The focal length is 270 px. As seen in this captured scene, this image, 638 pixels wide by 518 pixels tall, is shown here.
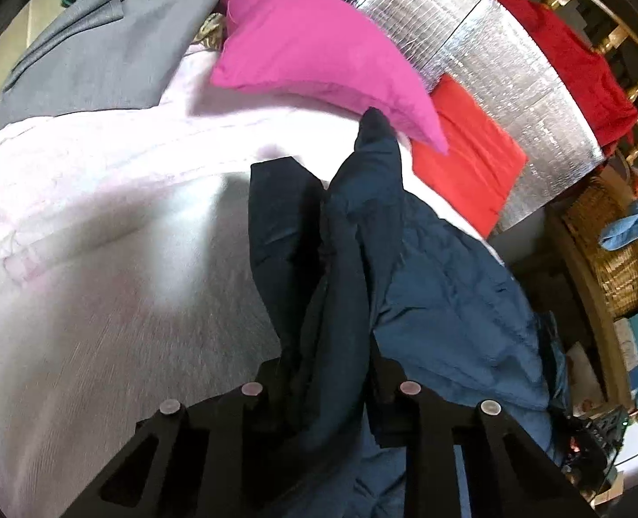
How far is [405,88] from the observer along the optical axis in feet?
1.064

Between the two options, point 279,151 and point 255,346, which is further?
point 279,151

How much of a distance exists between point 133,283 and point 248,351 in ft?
0.306

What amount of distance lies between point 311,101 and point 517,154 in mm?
749

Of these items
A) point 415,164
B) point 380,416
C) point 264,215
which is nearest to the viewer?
point 380,416

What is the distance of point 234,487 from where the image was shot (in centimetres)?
3.9

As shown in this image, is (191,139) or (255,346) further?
(191,139)

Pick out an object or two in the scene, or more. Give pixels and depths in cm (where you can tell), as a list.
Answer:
- wicker basket (620,279)
- navy padded jacket (437,310)
- grey garment (95,51)
- silver foil mat (494,56)
- magenta pillow (319,51): 24.4 cm
- pale pink-white bedspread (108,253): 14.9 cm

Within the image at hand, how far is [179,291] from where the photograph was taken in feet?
0.554

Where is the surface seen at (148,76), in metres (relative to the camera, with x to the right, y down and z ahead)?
(-0.225, -0.242, 0.239)

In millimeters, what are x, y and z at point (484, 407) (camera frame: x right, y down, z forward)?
(49, 43, 59)

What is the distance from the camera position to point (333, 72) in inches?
10.37

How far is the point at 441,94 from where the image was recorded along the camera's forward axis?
2.074ft

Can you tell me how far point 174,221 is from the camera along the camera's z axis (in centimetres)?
19.3

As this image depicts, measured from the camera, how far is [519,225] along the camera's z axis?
2.889ft

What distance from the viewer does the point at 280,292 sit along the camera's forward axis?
13.0cm

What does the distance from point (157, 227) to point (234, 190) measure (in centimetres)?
8.3

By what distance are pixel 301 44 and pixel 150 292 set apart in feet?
0.946
